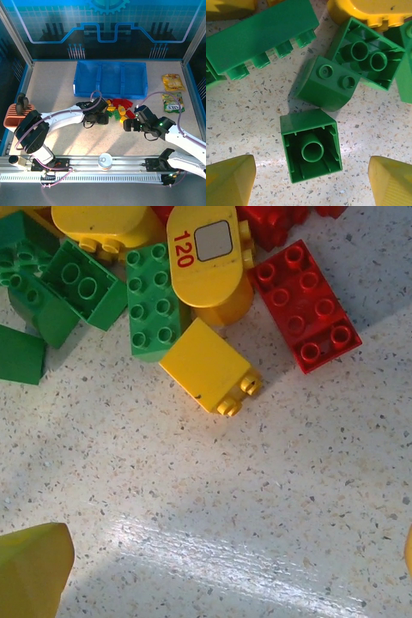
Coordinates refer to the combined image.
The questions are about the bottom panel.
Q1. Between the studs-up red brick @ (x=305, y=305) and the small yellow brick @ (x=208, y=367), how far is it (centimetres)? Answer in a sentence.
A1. Taking depth into account, the small yellow brick @ (x=208, y=367) and the studs-up red brick @ (x=305, y=305) are 5.8 centimetres apart.

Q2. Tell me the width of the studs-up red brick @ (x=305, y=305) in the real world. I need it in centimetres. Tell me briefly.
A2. The width of the studs-up red brick @ (x=305, y=305) is 3.2 centimetres.

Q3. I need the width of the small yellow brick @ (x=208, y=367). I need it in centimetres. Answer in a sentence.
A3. From the image, the width of the small yellow brick @ (x=208, y=367) is estimated at 3.1 centimetres.

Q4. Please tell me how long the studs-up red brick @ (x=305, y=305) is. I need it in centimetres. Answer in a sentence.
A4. The longest side of the studs-up red brick @ (x=305, y=305) is approximately 6.2 centimetres.

